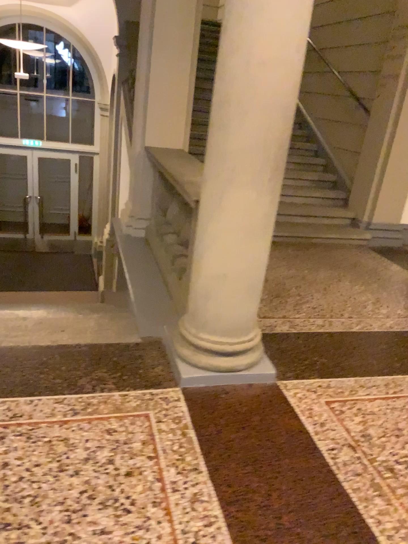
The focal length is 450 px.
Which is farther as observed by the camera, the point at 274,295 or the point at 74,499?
the point at 274,295

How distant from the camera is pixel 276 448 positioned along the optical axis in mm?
1966

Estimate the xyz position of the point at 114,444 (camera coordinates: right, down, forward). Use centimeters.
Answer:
(-37, 74, 187)

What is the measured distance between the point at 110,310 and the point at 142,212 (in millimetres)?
1713

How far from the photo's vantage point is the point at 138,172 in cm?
464

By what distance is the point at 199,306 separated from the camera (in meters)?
2.34

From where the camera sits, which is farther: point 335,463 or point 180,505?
point 335,463

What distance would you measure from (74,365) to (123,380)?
282 mm

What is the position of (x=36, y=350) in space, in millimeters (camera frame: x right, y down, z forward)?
(-901, 456, 2445)

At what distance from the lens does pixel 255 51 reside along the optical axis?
1.88 metres

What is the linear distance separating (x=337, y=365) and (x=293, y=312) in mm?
669

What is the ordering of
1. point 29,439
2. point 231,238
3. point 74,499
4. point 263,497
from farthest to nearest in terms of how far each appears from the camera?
point 231,238 > point 29,439 > point 263,497 > point 74,499

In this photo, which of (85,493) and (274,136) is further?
(274,136)

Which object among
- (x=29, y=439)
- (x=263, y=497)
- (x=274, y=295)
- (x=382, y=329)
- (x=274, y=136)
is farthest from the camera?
(x=274, y=295)

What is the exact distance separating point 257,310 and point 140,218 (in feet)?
6.41

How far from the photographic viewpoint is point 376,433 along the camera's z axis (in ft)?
6.97

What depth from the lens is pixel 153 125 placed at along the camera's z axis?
4219 millimetres

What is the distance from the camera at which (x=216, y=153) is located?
2.09 metres

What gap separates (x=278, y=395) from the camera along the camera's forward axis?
7.60ft

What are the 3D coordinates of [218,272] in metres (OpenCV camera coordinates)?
(0.08, 0.03, 2.23)

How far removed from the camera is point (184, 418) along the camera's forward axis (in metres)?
2.07

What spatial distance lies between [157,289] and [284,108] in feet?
5.75

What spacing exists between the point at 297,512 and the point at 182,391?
2.62 ft
